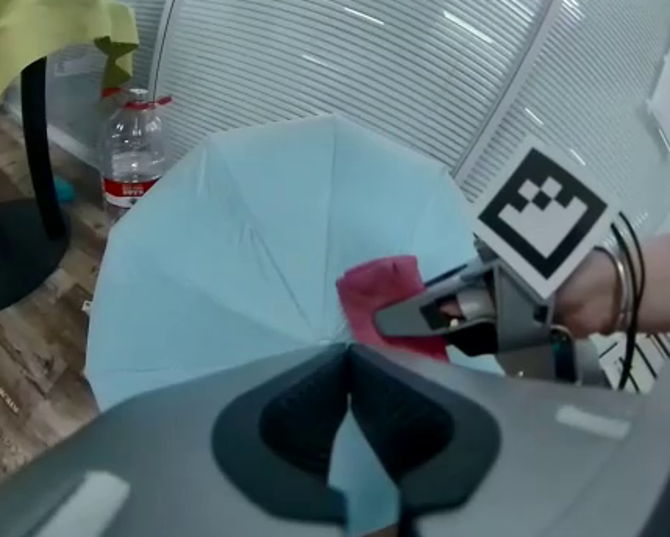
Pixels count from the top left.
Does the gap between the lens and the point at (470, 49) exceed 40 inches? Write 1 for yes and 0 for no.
0
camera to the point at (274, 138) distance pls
About 0.367 meters from the camera.
